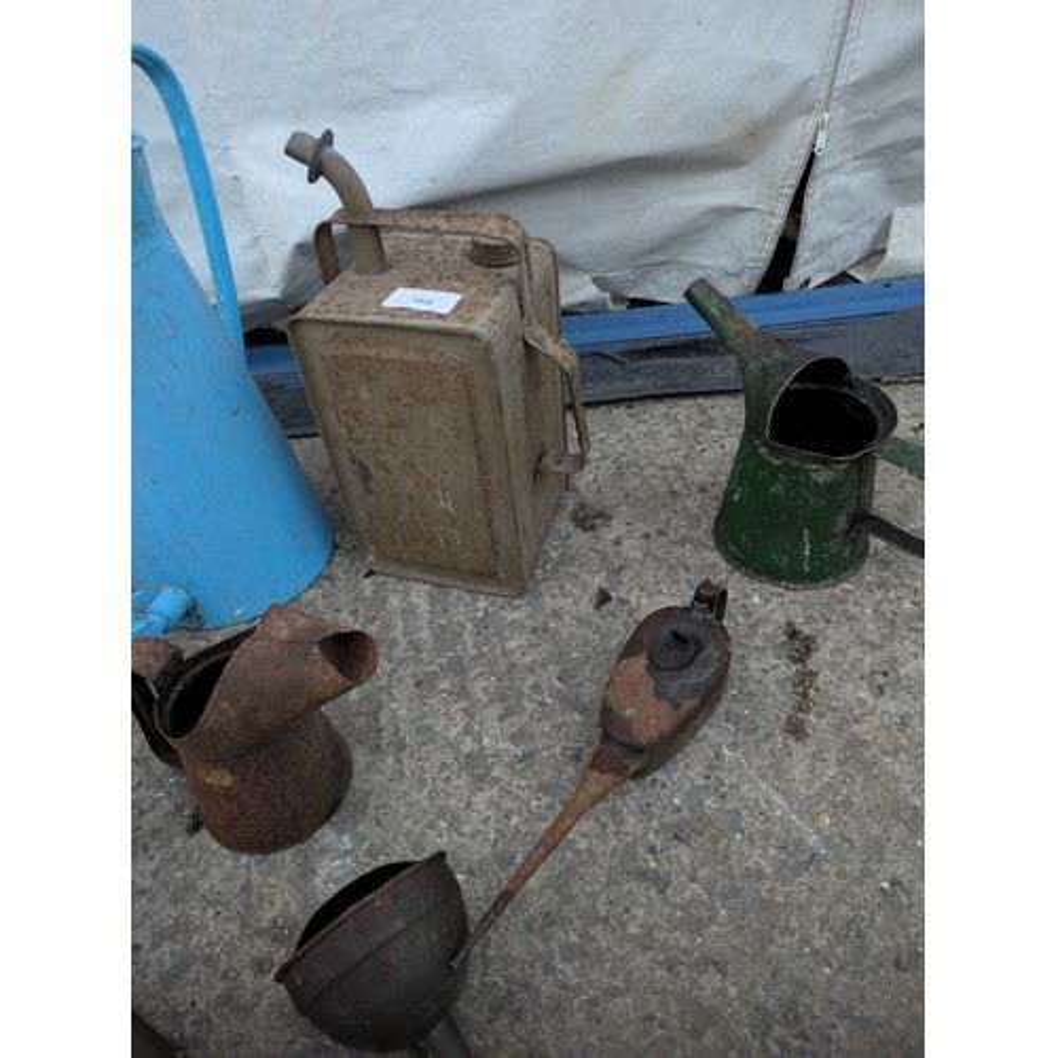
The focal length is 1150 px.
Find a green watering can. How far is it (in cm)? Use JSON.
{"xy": [803, 458], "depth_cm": 90.5}
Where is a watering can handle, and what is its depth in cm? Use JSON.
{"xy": [199, 185], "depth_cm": 88.8}
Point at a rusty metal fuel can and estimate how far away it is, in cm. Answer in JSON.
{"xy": [439, 386], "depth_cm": 86.4}
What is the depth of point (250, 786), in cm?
80.1
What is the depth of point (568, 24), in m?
1.066
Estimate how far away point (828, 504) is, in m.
0.927
